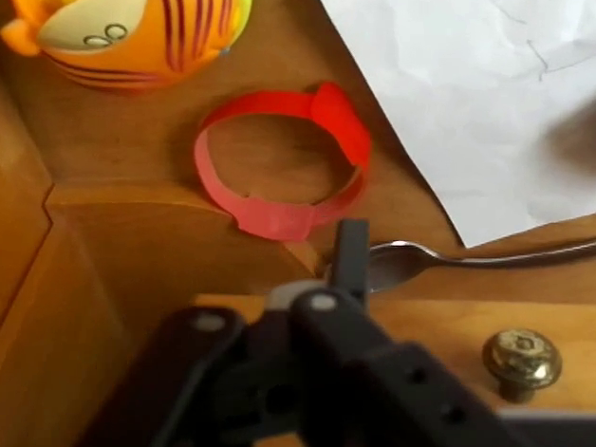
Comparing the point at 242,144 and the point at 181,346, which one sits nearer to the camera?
the point at 181,346

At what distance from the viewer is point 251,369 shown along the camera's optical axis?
11.5 centimetres

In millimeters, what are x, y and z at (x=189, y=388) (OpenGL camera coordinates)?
(-15, -23, -102)

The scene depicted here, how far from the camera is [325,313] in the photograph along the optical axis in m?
0.120

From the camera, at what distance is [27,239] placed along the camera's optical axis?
0.368 meters

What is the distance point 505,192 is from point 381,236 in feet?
0.249

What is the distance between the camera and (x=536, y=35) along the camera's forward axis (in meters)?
0.287

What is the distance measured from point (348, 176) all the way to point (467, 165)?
0.062 meters

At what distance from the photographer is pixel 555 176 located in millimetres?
353

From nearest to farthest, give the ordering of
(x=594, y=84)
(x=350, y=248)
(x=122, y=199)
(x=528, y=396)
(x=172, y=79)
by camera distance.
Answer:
(x=350, y=248), (x=528, y=396), (x=172, y=79), (x=594, y=84), (x=122, y=199)

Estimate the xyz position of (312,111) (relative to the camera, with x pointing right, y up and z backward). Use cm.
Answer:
(0.7, 5.1, -31.6)

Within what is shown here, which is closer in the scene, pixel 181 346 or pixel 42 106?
pixel 181 346

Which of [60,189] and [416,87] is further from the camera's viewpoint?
[60,189]

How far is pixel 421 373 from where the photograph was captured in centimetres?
9.5

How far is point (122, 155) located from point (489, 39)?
19.5 centimetres

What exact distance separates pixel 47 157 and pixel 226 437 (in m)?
0.290

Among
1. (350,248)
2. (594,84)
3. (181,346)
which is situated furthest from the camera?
(594,84)

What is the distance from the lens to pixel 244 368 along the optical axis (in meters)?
0.115

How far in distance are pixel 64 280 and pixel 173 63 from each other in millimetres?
171

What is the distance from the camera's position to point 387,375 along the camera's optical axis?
95 millimetres

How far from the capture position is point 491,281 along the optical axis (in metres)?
0.418

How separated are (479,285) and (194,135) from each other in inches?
7.63

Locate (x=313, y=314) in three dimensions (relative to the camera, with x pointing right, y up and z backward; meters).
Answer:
(0.003, -0.015, -0.119)
